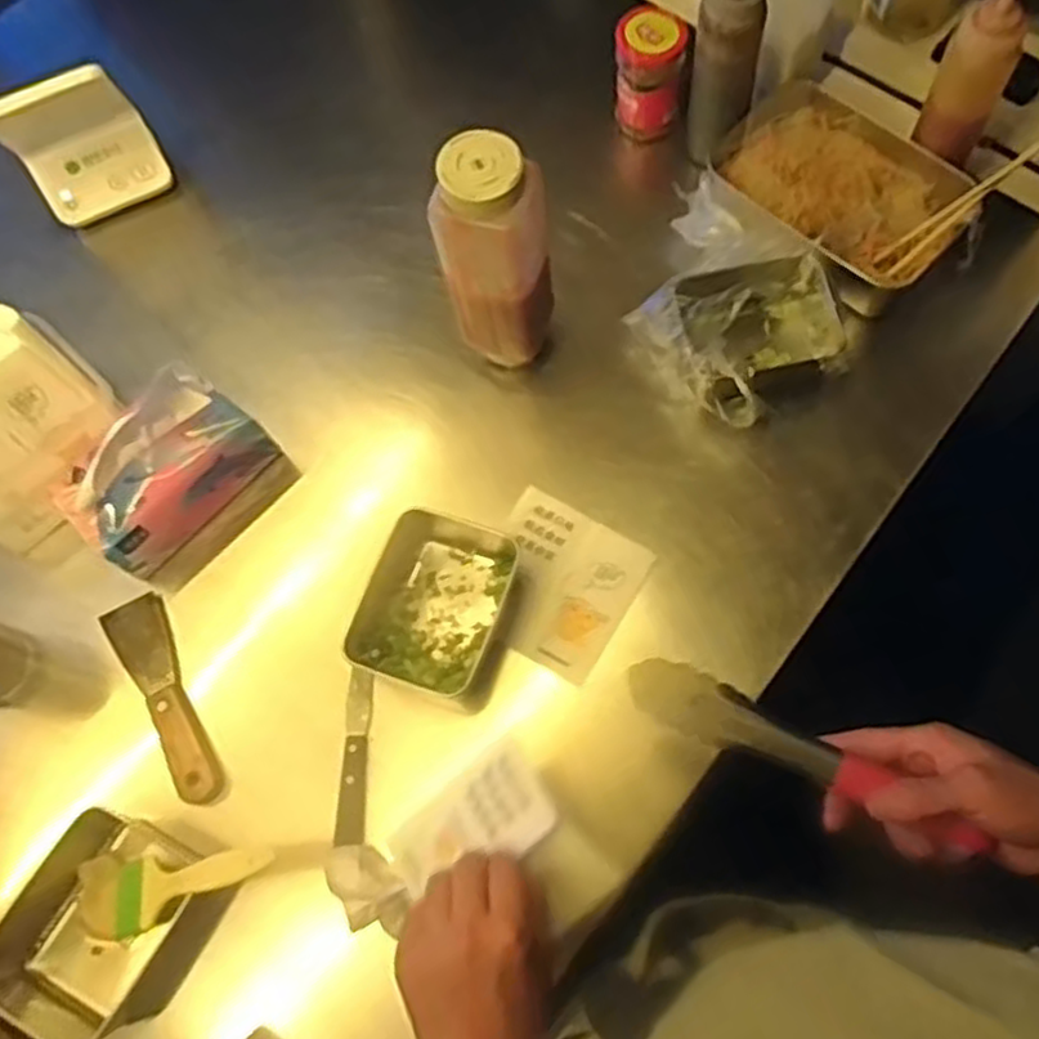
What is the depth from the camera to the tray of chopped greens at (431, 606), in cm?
70.8
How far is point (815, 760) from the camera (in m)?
0.509
